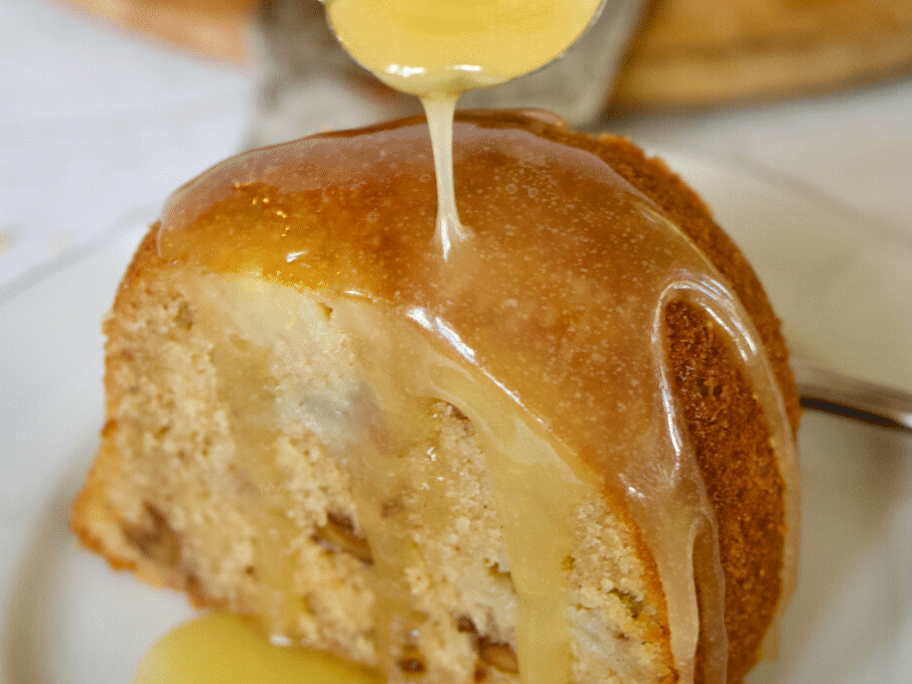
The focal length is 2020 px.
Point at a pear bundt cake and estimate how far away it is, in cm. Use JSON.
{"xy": [465, 428], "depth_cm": 25.6}
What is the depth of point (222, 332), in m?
0.27
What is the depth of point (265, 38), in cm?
38.2
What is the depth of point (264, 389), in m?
0.27
